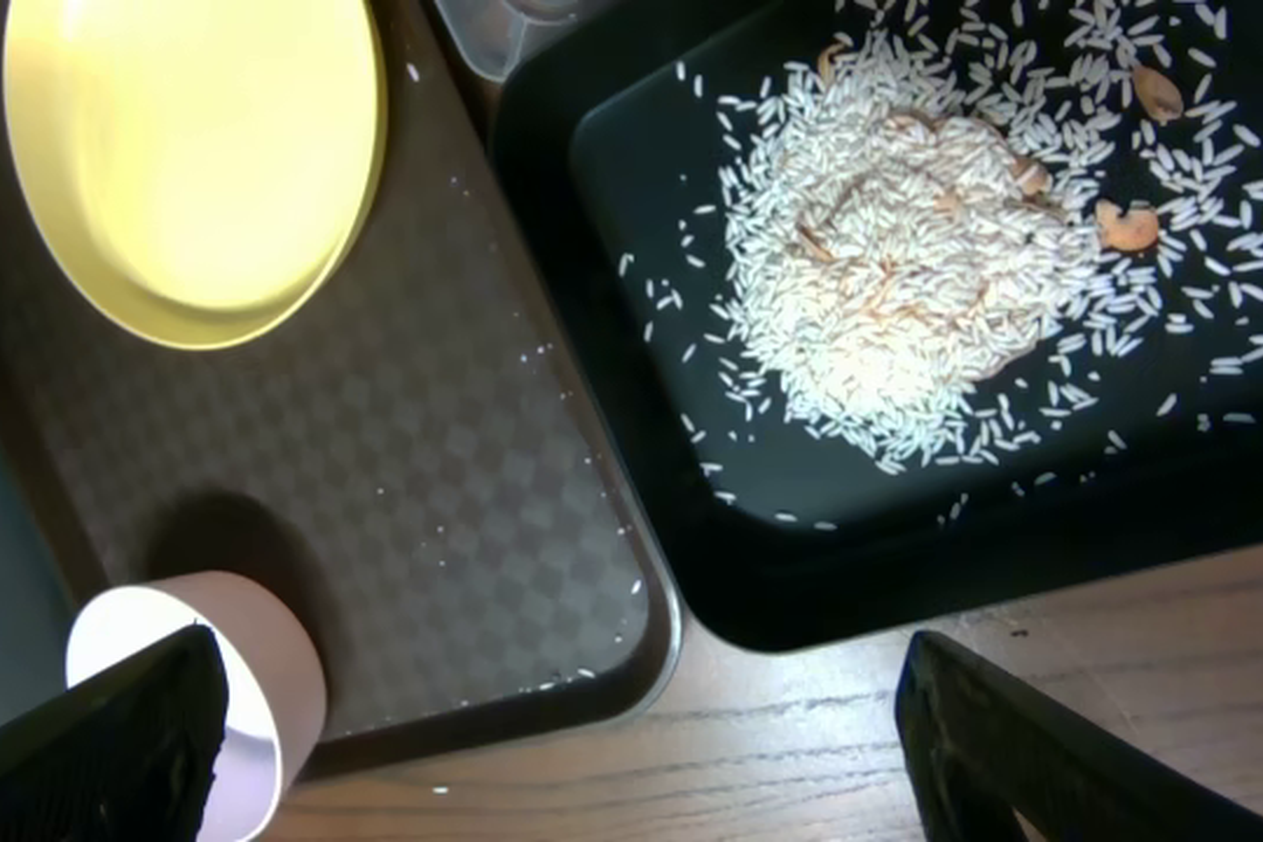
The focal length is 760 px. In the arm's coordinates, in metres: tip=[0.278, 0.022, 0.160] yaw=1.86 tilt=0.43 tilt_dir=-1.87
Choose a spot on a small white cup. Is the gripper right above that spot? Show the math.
Small white cup: pixel (134, 616)
Going straight down, the gripper lands at: (741, 431)
Offset right in the picture ~ -0.235 m
Offset up in the picture ~ -0.088 m
Picture right, in the arm's axes = (cos(yaw), sin(yaw)) = (cos(1.86), sin(1.86)) = (-0.285, 0.958)
Picture up, in the arm's axes = (-sin(yaw), cos(yaw)) = (-0.958, -0.285)
Move = offset right * picture right + offset up * picture up = -0.235 * (-0.285, 0.958) + (-0.088) * (-0.958, -0.285) = (0.151, -0.200) m
New position = tip + move = (0.278, 0.022) + (0.151, -0.200) = (0.429, -0.178) m
Length of the move = sqrt(0.151**2 + (-0.200)**2) = 0.251 m
Lined up (within 0.02 m)? 0.251 >= 0.02, so no
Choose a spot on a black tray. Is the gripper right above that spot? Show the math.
Black tray: pixel (789, 585)
Going straight down, the gripper lands at: (741, 431)
Offset right in the picture ~ 0.019 m
Offset up in the picture ~ -0.049 m
Picture right, in the arm's axes = (cos(yaw), sin(yaw)) = (cos(1.86), sin(1.86)) = (-0.285, 0.958)
Picture up, in the arm's axes = (-sin(yaw), cos(yaw)) = (-0.958, -0.285)
Move = offset right * picture right + offset up * picture up = 0.019 * (-0.285, 0.958) + (-0.049) * (-0.958, -0.285) = (0.042, 0.032) m
New position = tip + move = (0.278, 0.022) + (0.042, 0.032) = (0.320, 0.054) m
Length of the move = sqrt(0.042**2 + 0.032**2) = 0.053 m
Lined up (within 0.02 m)? 0.053 >= 0.02, so no
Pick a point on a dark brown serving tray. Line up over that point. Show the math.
Dark brown serving tray: pixel (363, 459)
Going straight down, the gripper lands at: (741, 431)
Offset right in the picture ~ -0.150 m
Offset up in the picture ~ -0.023 m
Picture right, in the arm's axes = (cos(yaw), sin(yaw)) = (cos(1.86), sin(1.86)) = (-0.285, 0.958)
Picture up, in the arm's axes = (-sin(yaw), cos(yaw)) = (-0.958, -0.285)
Move = offset right * picture right + offset up * picture up = -0.150 * (-0.285, 0.958) + (-0.023) * (-0.958, -0.285) = (0.065, -0.137) m
New position = tip + move = (0.278, 0.022) + (0.065, -0.137) = (0.343, -0.115) m
Length of the move = sqrt(0.065**2 + (-0.137)**2) = 0.152 m
Lined up before moving (within 0.02 m)? 0.152 >= 0.02, so no
